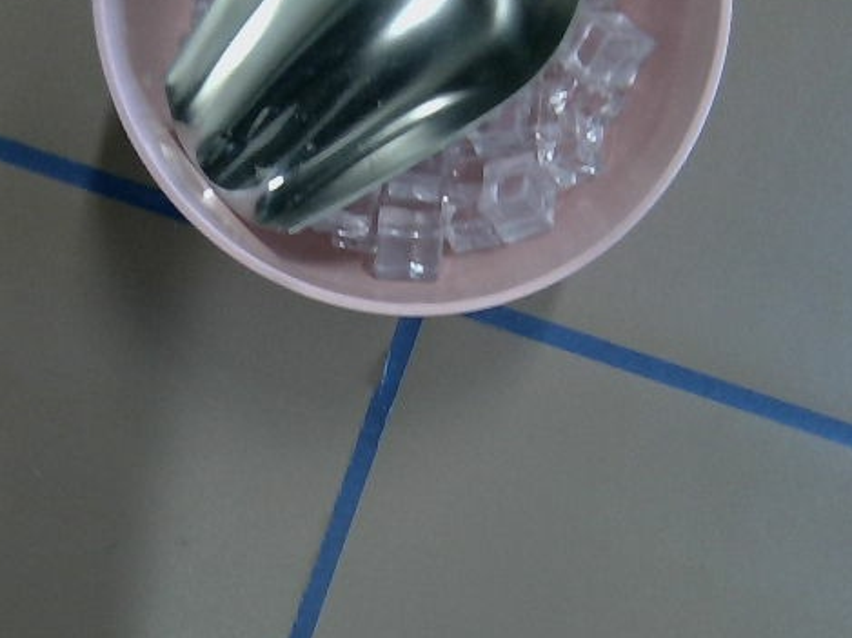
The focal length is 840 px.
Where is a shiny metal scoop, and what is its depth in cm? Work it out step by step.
Position in the image: (329, 71)
Opposite edges: (168, 94), (511, 94)
Span in pixels = 511 - 168 = 343 px
Physical span ≈ 11.6 cm
Depth = focal length * physical span / span in pixels = 840 * 11.6 / 343 = 28.4 cm
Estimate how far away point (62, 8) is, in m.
0.35
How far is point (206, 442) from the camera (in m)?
0.37
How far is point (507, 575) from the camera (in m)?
0.38
